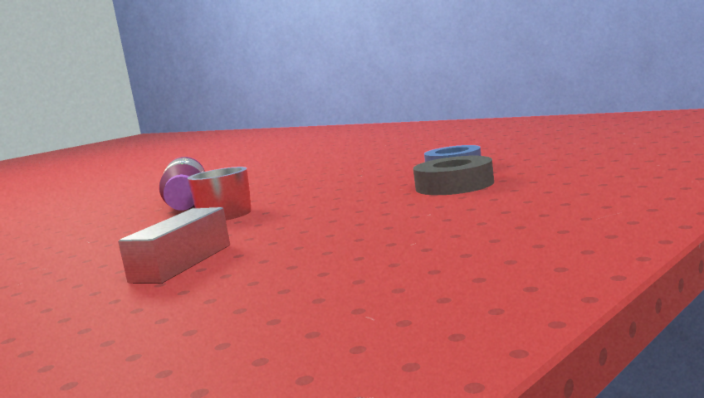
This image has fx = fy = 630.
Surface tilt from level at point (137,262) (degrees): 90
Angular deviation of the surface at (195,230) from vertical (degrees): 0
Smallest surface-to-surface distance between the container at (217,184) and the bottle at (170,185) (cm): 0.7
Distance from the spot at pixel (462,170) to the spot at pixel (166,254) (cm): 23.3
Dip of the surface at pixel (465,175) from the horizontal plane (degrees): 90
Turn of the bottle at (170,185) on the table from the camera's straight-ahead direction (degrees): 11
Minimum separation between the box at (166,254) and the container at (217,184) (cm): 7.0
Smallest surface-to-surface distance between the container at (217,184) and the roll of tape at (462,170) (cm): 14.0
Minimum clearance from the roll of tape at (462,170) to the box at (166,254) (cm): 16.3
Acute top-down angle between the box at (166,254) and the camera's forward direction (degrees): 25
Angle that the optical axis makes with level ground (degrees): 12
